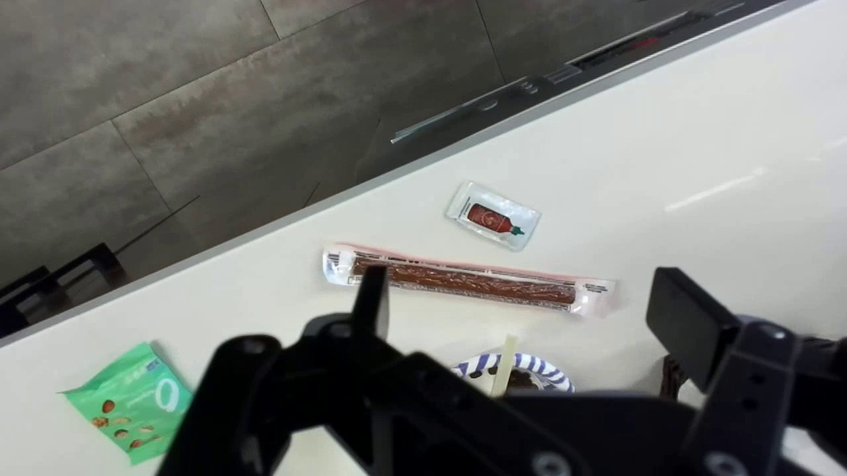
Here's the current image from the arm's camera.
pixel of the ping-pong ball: Not in view.
green snack bag (x, y): (135, 404)
